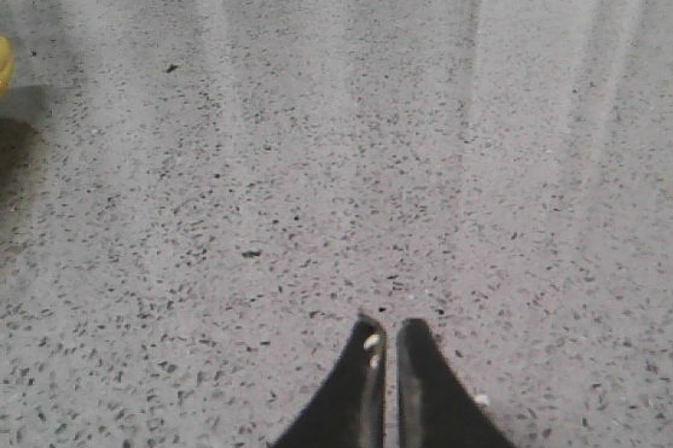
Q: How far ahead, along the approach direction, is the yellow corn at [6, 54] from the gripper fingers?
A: Around 173 mm forward.
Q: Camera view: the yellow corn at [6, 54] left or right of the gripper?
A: Confirmed: left.
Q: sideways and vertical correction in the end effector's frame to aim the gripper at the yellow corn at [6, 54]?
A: You'd move 168 mm left and 38 mm up.
